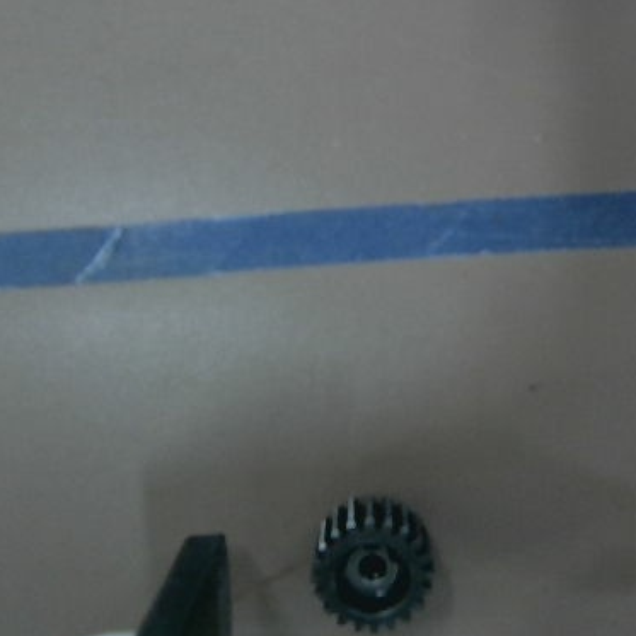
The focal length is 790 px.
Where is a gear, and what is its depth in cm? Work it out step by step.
Position in the image: (372, 551)
Edge pixels: (372, 498), (372, 631)
Apparent size = 631 - 498 = 133 px
Real size ≈ 2.4 cm
Depth = focal length · real size / apparent size = 790 · 2.4 / 133 = 14.3 cm
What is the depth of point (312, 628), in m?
0.15
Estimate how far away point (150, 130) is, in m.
0.14
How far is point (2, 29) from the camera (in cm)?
13.7
